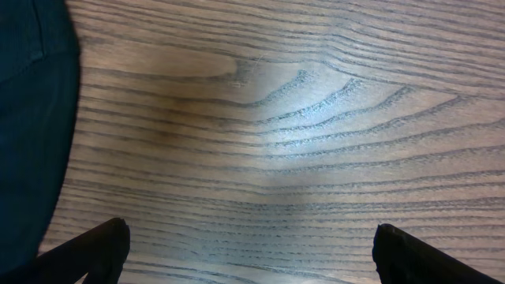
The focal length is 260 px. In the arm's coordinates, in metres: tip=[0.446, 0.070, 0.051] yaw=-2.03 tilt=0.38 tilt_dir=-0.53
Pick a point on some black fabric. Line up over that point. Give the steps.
Black fabric: pixel (39, 50)
Spot straight below the gripper: (248, 192)
Offset right in the image ≈ -0.110 m
Offset up in the image ≈ 0.077 m
Image right, in the arm's axes = (cos(yaw), sin(yaw)) = (cos(-2.03), sin(-2.03)) = (-0.443, -0.896)
Image up, in the arm's axes = (-sin(yaw), cos(yaw)) = (0.896, -0.443)
Move = offset right * image right + offset up * image up = -0.110 * (-0.443, -0.896) + 0.077 * (0.896, -0.443) = (0.118, 0.064) m
Goal = tip + move = (0.446, 0.070) + (0.118, 0.064) = (0.564, 0.134) m
Length of the move = sqrt(0.118^2 + 0.064^2) = 0.134 m
Lined up already (within 0.02 m)? 0.134 >= 0.02, so no
